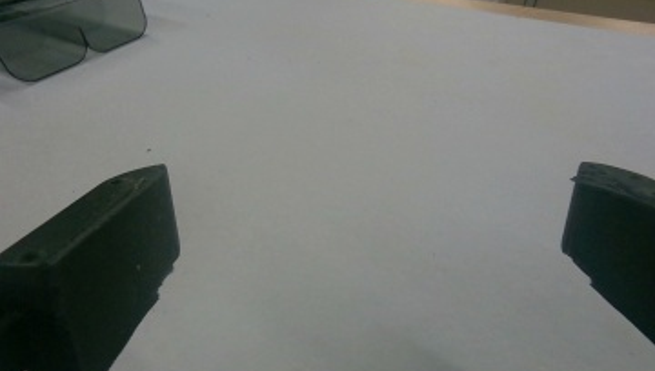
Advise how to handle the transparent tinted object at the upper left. Grip it gently to avoid scratching it.
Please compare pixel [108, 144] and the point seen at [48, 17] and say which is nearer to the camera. pixel [108, 144]
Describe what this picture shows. Two dark gripper fingers are held open over a mostly bare, pale grey-white surface, with a transparent, dark-tinted object partly visible at the upper left.
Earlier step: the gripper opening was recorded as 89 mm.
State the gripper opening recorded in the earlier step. 89 mm
